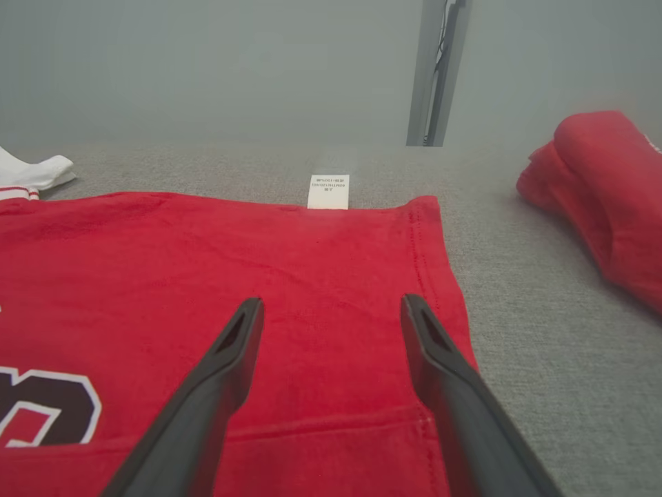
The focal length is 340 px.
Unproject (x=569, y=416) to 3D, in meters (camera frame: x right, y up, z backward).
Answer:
(0.093, -0.065, -0.127)

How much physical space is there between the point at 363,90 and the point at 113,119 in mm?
486

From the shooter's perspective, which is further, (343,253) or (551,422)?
(343,253)

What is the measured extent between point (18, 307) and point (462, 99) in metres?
0.662

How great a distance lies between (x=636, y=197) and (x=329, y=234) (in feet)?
0.530

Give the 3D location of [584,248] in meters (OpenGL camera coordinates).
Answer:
(0.157, 0.000, -0.210)

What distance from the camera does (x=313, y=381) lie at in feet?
0.419

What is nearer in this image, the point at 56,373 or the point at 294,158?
the point at 56,373

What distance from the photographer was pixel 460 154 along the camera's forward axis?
320 mm

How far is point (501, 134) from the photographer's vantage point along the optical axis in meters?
0.641

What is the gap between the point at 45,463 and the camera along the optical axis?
103 mm

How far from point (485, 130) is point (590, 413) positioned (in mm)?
610

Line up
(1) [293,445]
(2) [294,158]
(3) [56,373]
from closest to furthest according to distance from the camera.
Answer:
(1) [293,445], (3) [56,373], (2) [294,158]

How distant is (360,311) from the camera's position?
156 millimetres

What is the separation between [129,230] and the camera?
0.207m

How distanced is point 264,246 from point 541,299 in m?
0.151

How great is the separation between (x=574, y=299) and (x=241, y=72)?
2.032 ft

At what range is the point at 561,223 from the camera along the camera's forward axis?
23.2 centimetres

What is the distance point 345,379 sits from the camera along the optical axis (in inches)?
5.01

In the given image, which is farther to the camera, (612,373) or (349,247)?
(349,247)

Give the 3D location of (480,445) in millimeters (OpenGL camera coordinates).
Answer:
(28, -36, -60)

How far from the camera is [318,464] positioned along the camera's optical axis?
0.337 ft

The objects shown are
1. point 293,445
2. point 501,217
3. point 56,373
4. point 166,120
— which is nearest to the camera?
point 293,445
